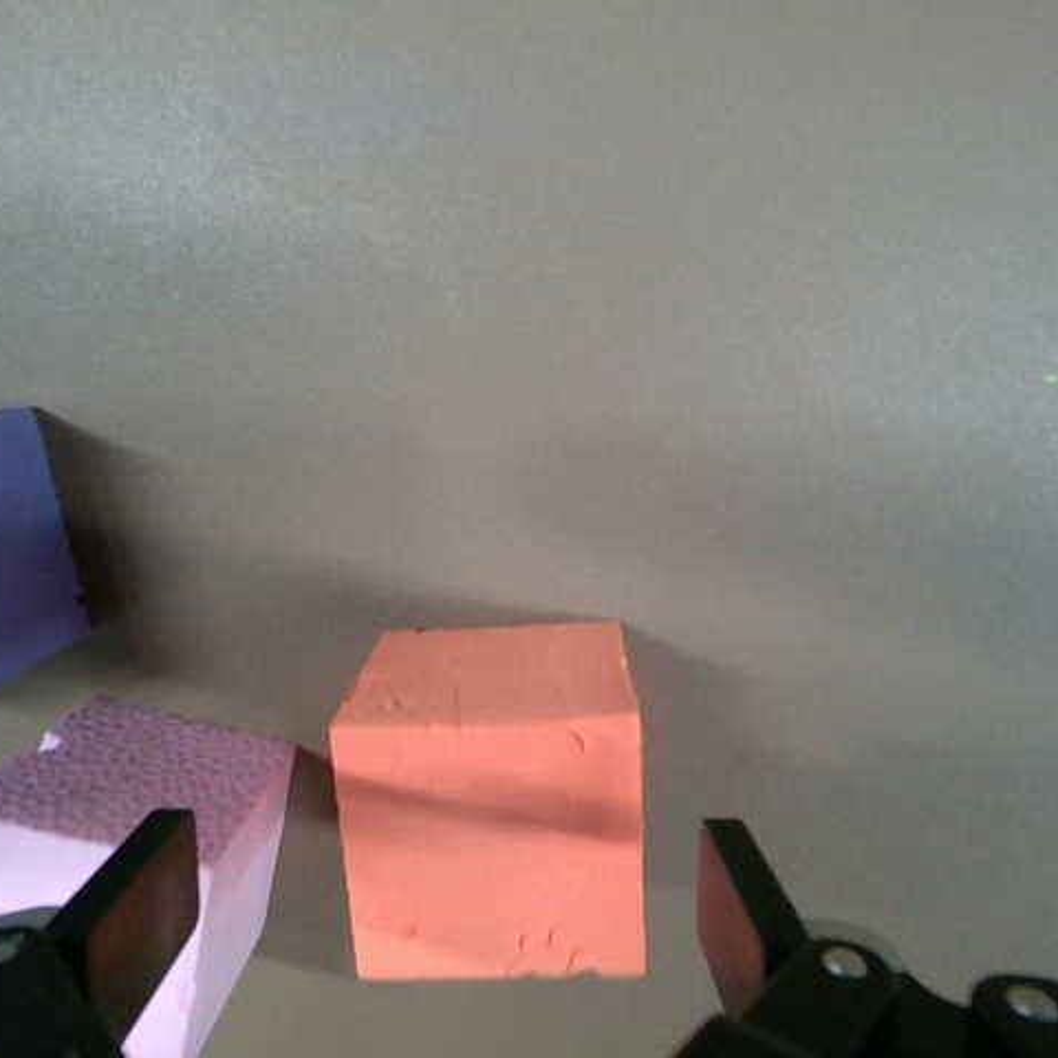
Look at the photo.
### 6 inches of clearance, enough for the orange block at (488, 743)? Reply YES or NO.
YES

